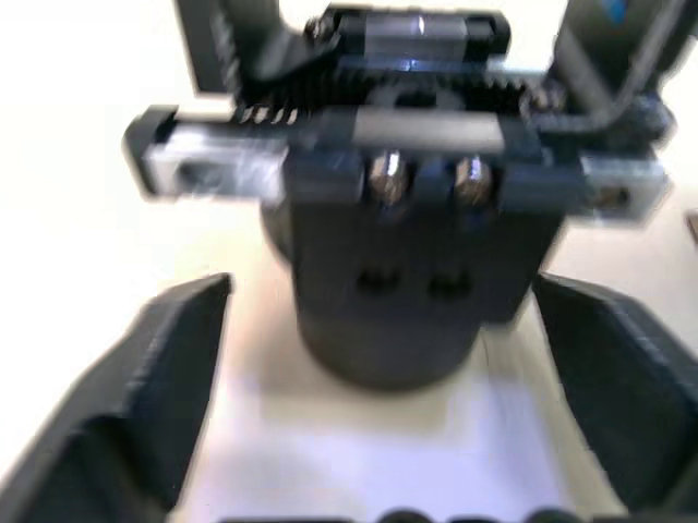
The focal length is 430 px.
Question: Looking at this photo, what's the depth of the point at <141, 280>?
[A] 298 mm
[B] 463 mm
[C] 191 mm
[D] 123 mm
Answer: D

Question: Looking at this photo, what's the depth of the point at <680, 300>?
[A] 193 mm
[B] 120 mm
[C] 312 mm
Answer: B

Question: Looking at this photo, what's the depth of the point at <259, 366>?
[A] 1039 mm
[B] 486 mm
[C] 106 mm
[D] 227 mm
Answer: C

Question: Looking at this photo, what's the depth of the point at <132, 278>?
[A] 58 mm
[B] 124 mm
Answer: B

